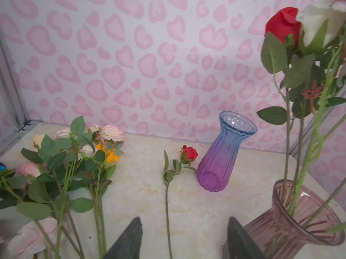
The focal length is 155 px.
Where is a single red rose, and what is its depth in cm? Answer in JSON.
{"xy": [189, 153], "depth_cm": 53.3}
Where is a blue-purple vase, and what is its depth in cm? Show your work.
Position in the image: (224, 155)
Edge pixels: (202, 187), (242, 115)
Size in pixels = sqrt((242 - 202)^2 + (187 - 115)^2) = 82 px
True size ≈ 23.0 cm
Distance = focal length * true size / size in pixels = 155 * 23.0 / 82 = 43.5 cm
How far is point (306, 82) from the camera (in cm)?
22.0
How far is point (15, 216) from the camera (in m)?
0.31
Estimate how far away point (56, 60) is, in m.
0.47
